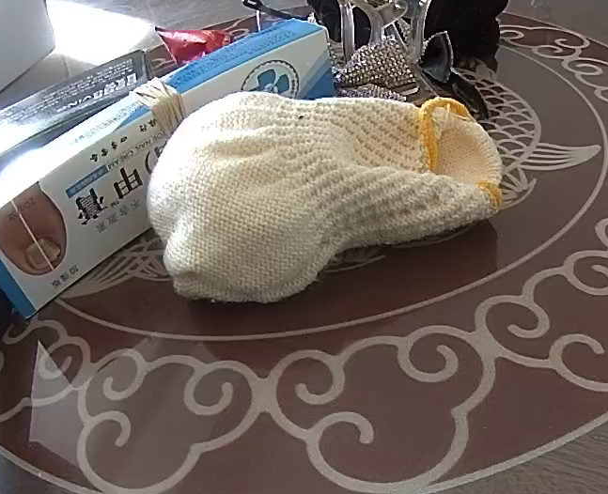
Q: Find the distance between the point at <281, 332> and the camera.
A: 0.156 meters
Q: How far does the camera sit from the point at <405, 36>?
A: 0.212 meters
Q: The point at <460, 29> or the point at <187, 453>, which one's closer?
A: The point at <187, 453>
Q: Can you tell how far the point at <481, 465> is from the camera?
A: 0.115 meters
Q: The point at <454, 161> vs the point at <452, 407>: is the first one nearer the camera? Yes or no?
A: No
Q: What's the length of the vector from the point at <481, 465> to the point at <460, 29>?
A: 0.210 meters
